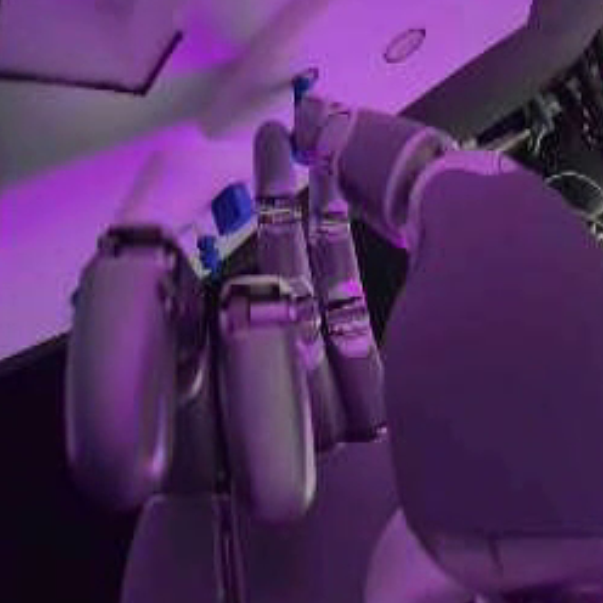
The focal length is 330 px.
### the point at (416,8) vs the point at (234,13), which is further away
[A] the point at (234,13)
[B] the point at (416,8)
[B] the point at (416,8)

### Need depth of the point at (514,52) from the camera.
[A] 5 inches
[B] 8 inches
[B] 8 inches

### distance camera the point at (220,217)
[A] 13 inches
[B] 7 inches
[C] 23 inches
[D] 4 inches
[B] 7 inches

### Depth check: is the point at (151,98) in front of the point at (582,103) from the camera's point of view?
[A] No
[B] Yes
[B] Yes

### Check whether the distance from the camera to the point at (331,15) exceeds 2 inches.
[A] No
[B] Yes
[B] Yes

